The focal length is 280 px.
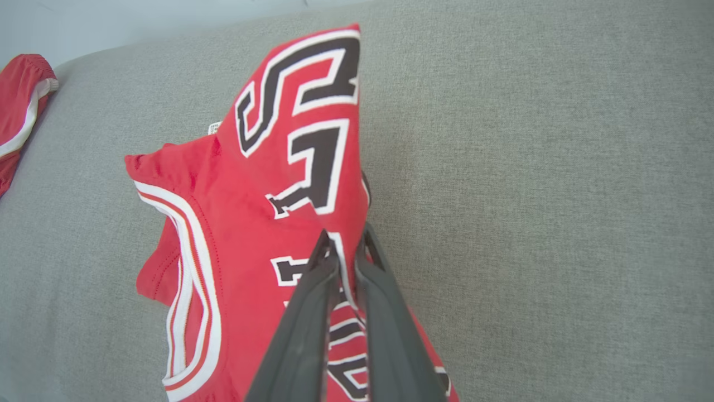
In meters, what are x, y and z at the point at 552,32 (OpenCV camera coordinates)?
(0.147, -0.124, 0.197)

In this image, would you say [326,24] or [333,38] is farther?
[326,24]

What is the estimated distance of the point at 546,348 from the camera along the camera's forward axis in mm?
138

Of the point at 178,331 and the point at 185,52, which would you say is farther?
the point at 185,52

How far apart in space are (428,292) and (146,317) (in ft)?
0.696

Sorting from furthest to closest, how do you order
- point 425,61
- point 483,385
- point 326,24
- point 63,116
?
point 63,116, point 326,24, point 425,61, point 483,385

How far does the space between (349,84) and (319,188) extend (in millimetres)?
31

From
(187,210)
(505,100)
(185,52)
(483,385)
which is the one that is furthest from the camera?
(185,52)

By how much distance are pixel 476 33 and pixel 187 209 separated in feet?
0.801

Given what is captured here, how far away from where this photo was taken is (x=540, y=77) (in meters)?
0.184

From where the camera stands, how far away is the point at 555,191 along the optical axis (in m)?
0.158

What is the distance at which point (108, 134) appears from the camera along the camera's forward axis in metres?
0.286

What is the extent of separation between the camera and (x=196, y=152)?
16.7 cm

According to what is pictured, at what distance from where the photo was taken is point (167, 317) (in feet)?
0.606

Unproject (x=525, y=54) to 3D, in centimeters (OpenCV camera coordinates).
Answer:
(12.3, -10.5, 19.4)

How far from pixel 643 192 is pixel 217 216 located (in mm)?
241

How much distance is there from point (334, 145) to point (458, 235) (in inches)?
4.57

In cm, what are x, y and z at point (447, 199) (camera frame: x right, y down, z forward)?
(5.7, 0.0, 17.2)

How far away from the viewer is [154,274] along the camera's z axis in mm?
205

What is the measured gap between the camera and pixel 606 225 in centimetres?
14.7

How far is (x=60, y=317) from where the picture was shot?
0.236 metres

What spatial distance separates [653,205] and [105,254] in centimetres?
39.9

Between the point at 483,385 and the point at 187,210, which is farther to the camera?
the point at 187,210
